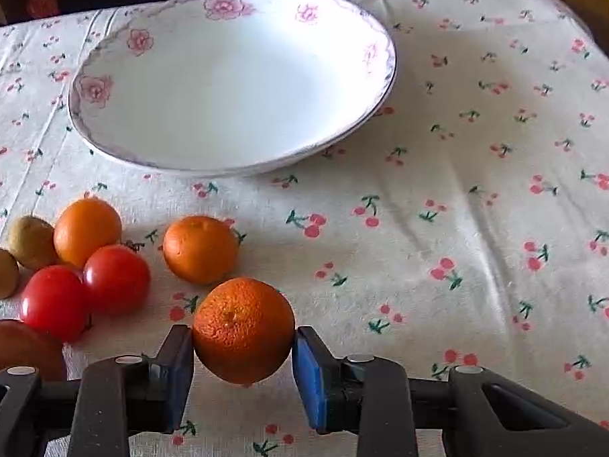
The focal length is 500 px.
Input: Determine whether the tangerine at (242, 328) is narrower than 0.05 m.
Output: yes
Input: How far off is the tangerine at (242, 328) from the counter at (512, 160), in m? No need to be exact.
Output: about 0.18 m
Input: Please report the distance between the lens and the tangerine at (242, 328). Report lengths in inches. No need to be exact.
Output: about 5 in
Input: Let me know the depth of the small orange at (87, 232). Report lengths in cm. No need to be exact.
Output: about 21 cm
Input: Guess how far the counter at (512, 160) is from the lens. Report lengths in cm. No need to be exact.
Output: about 23 cm
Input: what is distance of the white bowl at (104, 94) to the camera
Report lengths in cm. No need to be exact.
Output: about 28 cm
